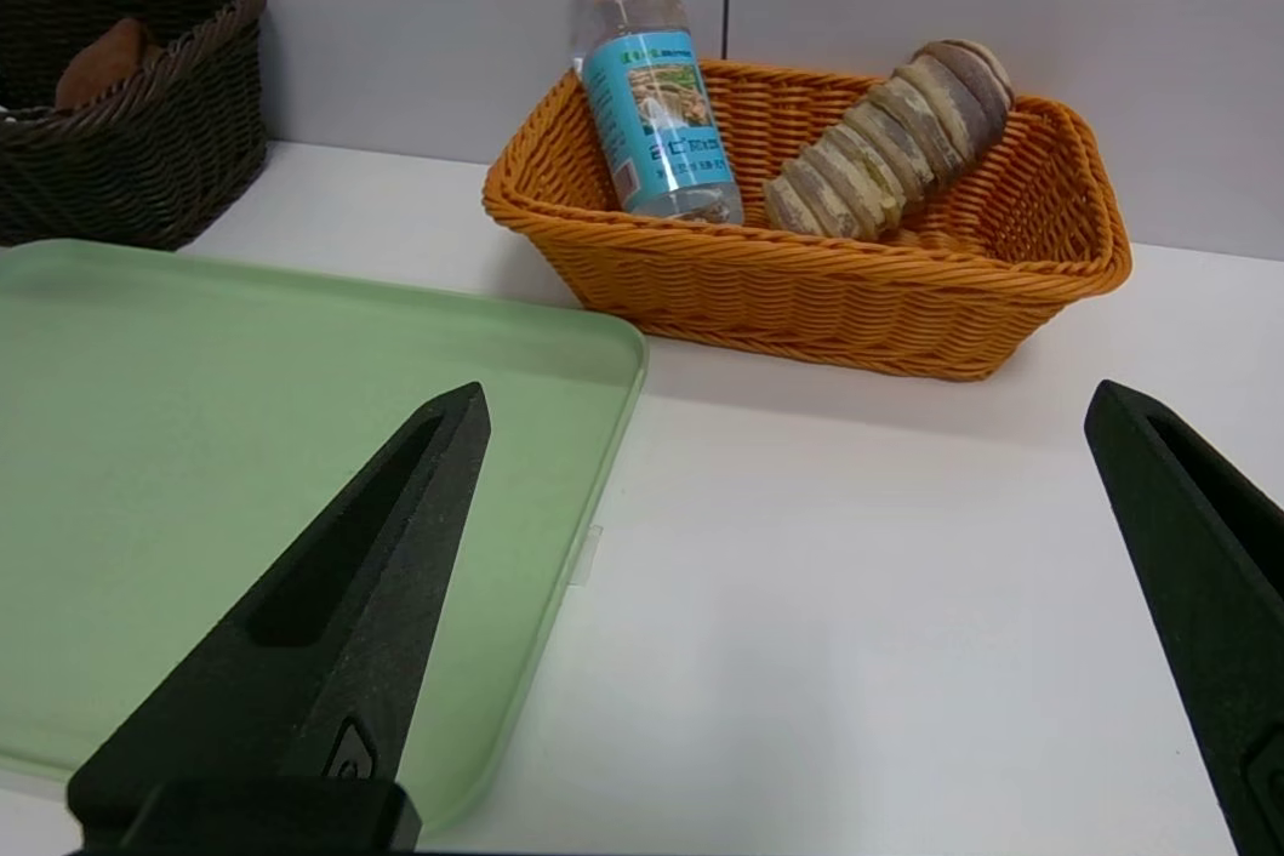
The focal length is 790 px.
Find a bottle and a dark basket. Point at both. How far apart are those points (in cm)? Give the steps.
Bottle: pixel (638, 68), depth ≈ 40.1 cm
Dark basket: pixel (125, 171), depth ≈ 41.2 cm
Offset across the image ≈ 27.6 cm
Depth offset = 41.2 − 40.1 = 1.1 cm
Straight-line distance = √(offset across the image² + depth offset²) = √(27.6² + 1.1²) = 27.6 cm
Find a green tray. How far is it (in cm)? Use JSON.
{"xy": [173, 389], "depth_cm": 38.6}
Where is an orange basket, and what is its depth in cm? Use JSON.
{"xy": [918, 304], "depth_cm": 35.3}
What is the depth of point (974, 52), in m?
0.415
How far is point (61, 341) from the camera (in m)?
0.407
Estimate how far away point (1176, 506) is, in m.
0.099
